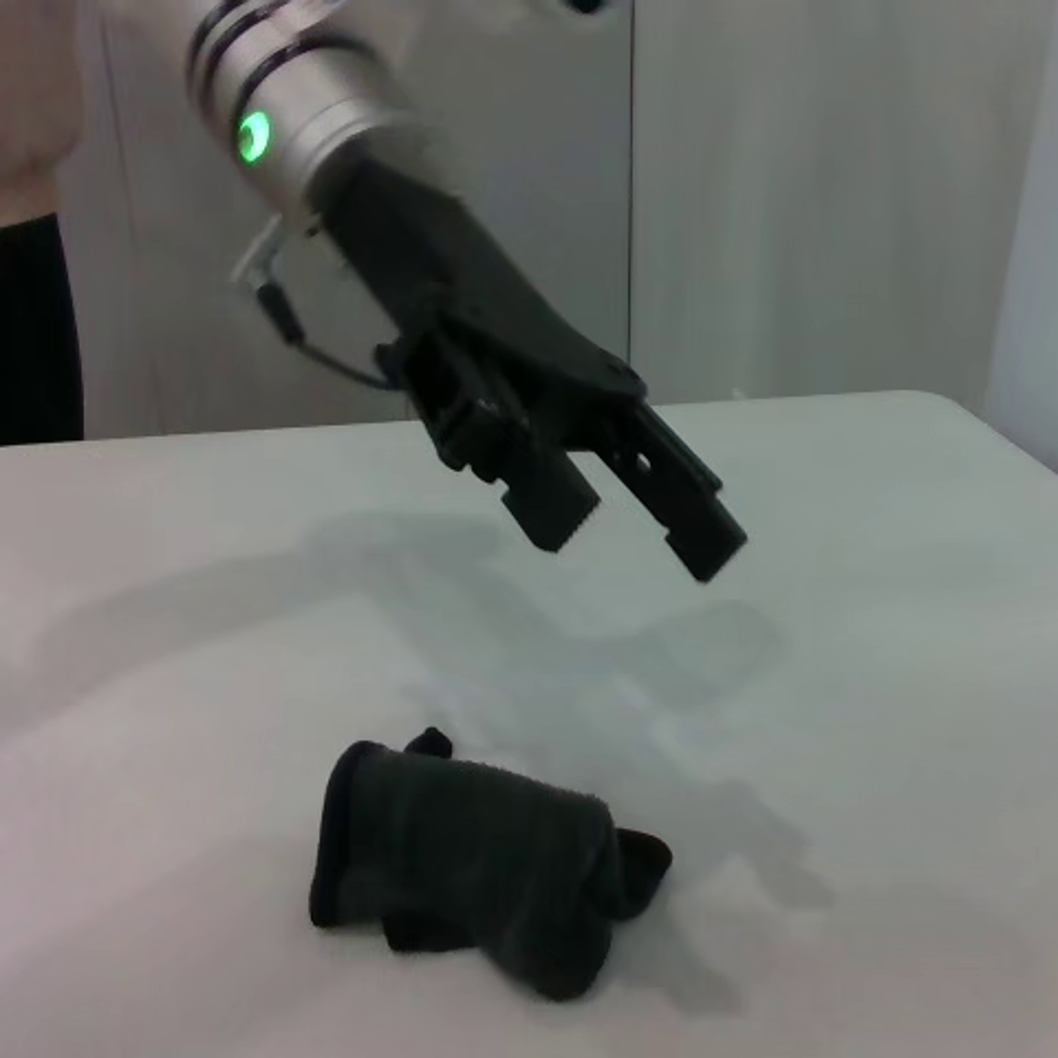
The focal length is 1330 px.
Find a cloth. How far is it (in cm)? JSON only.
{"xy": [444, 849], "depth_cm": 40.4}
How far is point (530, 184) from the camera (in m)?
1.869
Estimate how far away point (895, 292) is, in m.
1.255
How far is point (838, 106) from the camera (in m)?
1.320
